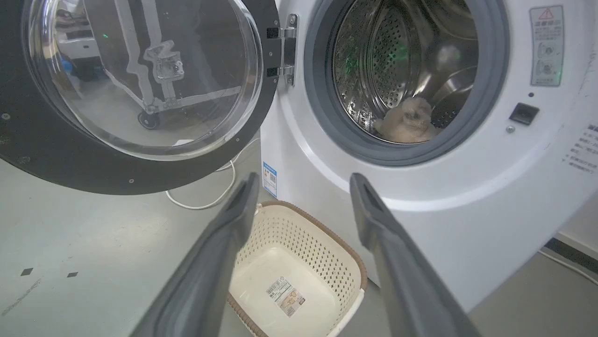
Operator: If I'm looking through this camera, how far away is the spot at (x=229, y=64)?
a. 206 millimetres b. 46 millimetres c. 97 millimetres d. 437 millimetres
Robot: d. 437 millimetres
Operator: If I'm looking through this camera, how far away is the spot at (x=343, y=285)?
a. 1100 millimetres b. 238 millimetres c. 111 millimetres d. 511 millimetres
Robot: d. 511 millimetres
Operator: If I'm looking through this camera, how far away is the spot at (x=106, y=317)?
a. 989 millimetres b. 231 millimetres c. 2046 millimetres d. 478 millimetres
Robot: d. 478 millimetres
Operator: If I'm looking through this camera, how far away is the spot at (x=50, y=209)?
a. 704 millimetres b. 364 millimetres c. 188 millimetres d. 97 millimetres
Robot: a. 704 millimetres
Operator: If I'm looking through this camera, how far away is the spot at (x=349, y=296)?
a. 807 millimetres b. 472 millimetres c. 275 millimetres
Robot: b. 472 millimetres
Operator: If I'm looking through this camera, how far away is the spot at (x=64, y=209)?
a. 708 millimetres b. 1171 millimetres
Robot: a. 708 millimetres
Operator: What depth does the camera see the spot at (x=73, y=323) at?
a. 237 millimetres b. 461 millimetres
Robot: b. 461 millimetres
